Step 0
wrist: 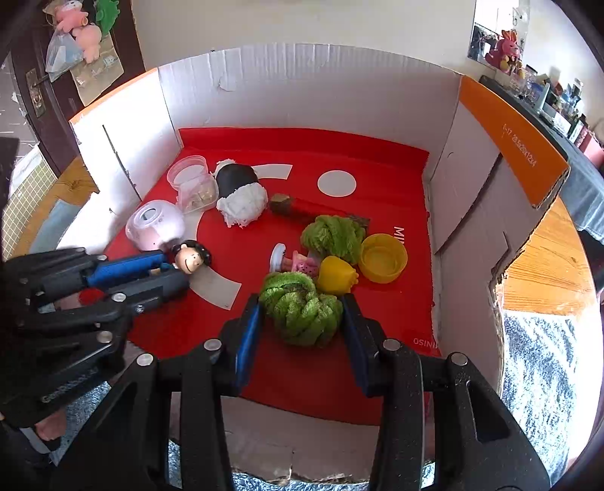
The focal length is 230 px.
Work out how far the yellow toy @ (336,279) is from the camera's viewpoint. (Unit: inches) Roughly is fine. 5
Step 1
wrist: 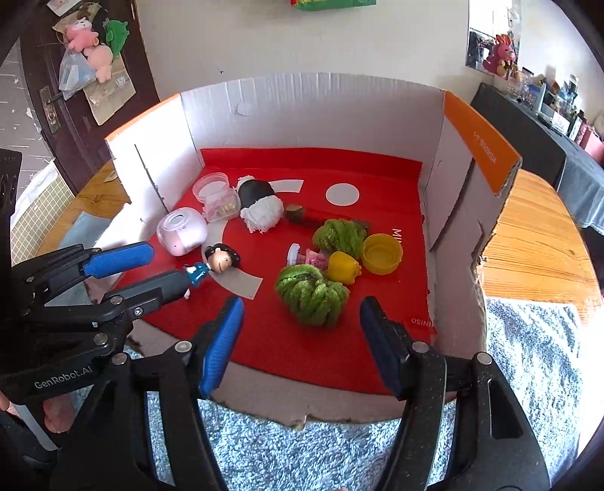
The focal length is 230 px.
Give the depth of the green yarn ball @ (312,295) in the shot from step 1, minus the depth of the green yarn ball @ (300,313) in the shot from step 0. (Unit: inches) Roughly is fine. 1
